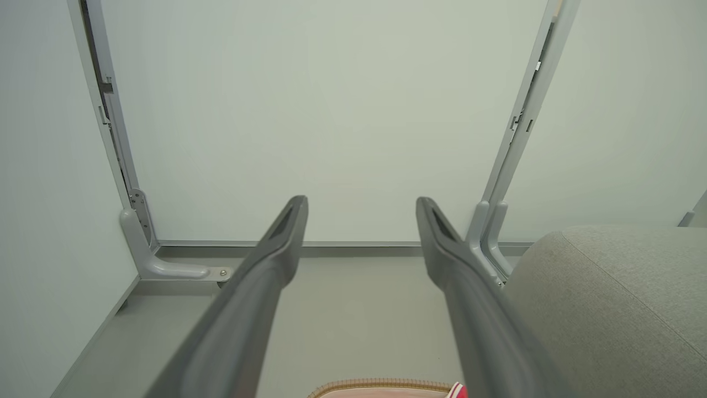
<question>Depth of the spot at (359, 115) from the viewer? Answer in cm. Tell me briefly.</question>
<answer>That's 65.6cm.</answer>
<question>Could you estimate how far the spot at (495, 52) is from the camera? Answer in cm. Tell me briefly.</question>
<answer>About 63.4cm.</answer>
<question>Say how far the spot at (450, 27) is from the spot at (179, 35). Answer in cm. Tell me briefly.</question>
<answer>Somewhere around 57.1cm.</answer>
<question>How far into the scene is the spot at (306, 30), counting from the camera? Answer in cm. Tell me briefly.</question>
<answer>I'd say 55.6cm.</answer>
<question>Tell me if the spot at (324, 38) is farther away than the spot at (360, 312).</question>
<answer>no</answer>
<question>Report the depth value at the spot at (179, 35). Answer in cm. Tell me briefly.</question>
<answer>The spot at (179, 35) sits about 52.4cm away.</answer>
